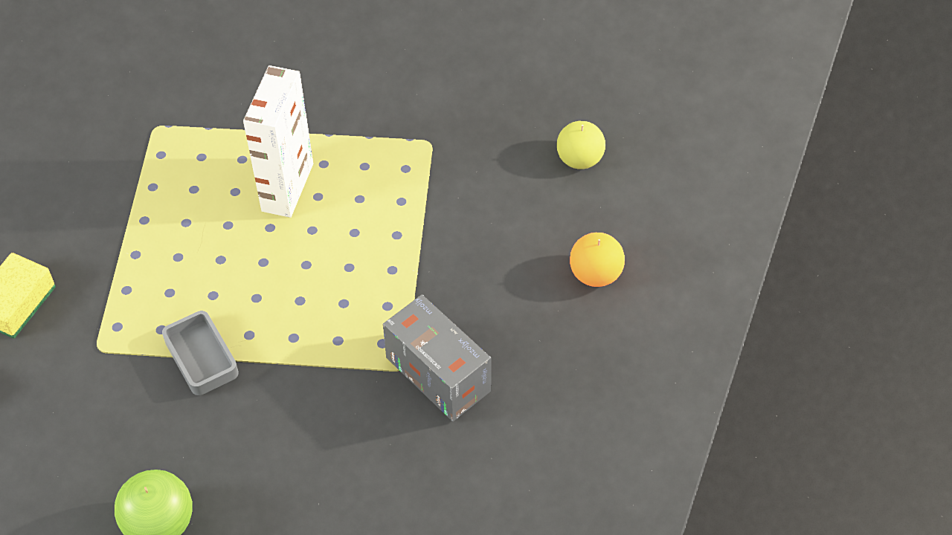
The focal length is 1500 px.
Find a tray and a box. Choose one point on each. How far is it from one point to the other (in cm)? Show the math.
Tray: pixel (200, 352), depth ≈ 178.3 cm
Box: pixel (437, 357), depth ≈ 169.1 cm
Difference in the image plane ≈ 28.4 cm
Depth difference = 178.3 - 169.1 = 9.2 cm
Distance = sqrt(difference in the image plane^2 + depth difference^2) = sqrt(28.4^2 + 9.2^2) = 29.9 cm
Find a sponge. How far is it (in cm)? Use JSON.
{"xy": [21, 292], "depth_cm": 179.2}
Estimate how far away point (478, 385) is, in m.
1.716
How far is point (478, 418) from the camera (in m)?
1.736
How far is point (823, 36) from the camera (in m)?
2.080
